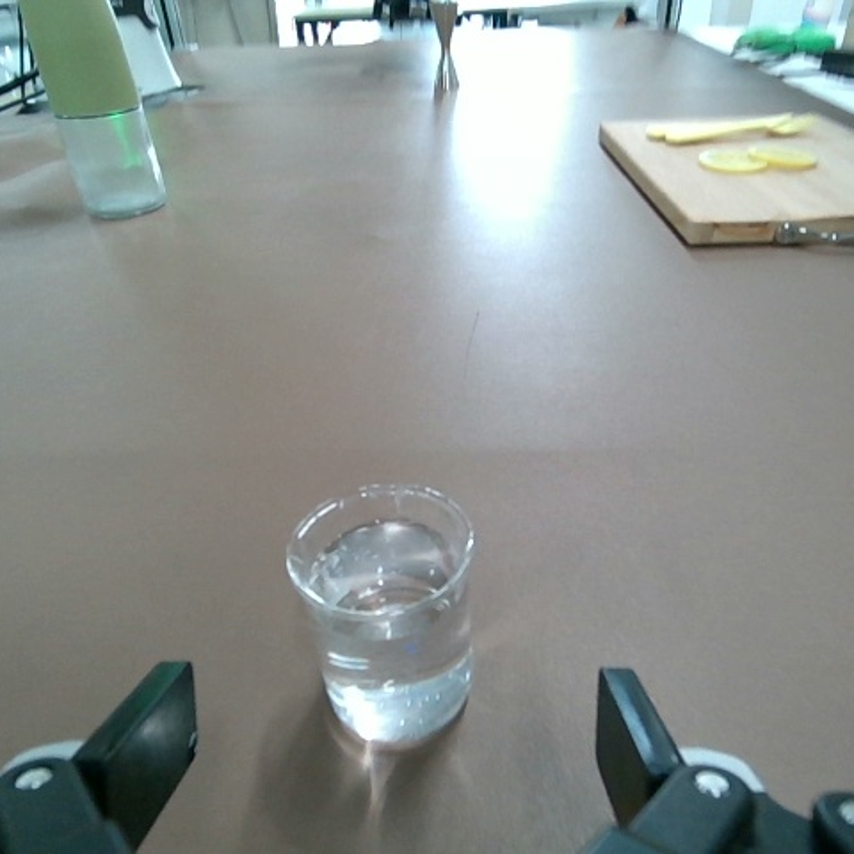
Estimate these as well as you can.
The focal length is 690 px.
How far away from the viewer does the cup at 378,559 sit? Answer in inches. ~7.8 in
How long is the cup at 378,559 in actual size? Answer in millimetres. ~75 mm
